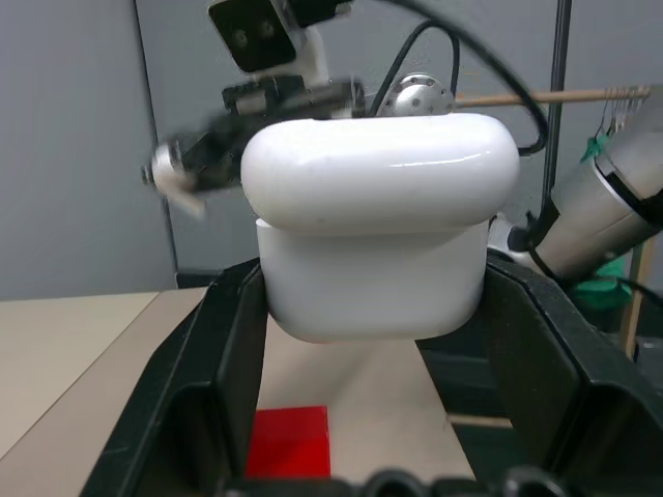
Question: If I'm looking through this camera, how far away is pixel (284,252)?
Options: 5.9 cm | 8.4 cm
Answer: 8.4 cm

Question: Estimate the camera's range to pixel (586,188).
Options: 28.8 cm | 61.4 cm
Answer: 28.8 cm

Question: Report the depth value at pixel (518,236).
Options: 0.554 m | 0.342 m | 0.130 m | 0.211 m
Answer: 0.342 m

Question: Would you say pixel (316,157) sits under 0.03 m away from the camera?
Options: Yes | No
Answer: No

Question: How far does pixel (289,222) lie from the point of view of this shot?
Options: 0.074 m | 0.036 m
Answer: 0.074 m

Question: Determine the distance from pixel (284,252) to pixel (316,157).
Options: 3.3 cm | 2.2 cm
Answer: 2.2 cm

